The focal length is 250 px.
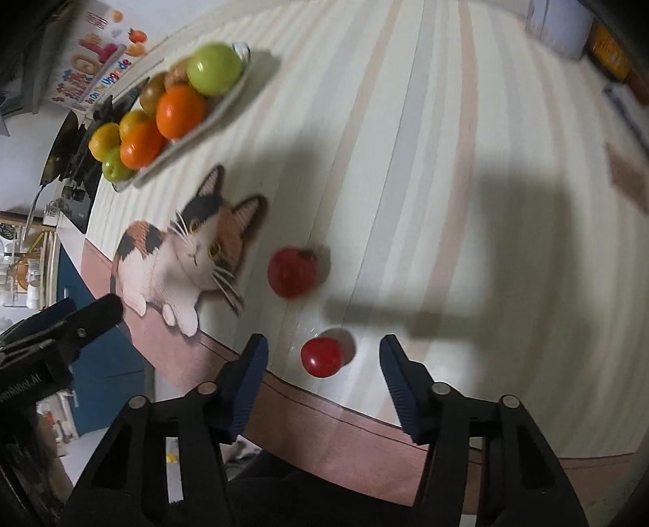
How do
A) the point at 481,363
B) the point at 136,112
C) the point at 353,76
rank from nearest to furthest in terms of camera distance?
the point at 481,363 → the point at 353,76 → the point at 136,112

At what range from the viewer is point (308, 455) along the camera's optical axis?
0.536ft

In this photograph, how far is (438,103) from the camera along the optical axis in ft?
0.474

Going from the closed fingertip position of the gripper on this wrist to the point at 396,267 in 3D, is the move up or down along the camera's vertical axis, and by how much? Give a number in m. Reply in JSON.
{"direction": "up", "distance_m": 0.041}

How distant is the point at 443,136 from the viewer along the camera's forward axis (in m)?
0.144

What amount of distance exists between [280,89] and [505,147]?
0.677ft

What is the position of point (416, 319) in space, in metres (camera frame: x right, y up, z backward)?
(0.058, -0.027, -0.145)

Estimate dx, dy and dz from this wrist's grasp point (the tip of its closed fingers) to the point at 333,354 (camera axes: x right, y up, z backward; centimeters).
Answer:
(0.6, -1.1, -1.7)

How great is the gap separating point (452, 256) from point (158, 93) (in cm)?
35.9

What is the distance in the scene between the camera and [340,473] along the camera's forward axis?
0.504 ft

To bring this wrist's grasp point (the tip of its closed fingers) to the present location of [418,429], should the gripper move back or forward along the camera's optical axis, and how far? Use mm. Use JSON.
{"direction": "back", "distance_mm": 68}

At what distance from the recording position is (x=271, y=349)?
17.8 centimetres

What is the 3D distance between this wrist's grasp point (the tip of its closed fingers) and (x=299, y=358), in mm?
50

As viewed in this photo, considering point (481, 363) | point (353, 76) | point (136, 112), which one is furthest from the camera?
point (136, 112)

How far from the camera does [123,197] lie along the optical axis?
0.947 feet

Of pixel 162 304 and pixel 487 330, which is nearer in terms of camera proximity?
pixel 487 330

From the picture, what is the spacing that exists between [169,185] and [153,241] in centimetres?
6.8

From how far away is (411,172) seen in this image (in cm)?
15.1

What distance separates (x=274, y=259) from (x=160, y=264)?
0.165 metres

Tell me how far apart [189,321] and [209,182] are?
0.441ft

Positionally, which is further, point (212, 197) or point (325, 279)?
point (212, 197)

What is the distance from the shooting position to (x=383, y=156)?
0.158m

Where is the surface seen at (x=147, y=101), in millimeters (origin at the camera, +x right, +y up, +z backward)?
(-225, 223, -202)

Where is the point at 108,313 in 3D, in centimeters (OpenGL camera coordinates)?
(-12.5, -2.2, -10.5)

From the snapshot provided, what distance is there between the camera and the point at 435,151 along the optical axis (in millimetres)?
146

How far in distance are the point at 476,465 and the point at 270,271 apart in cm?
20.9
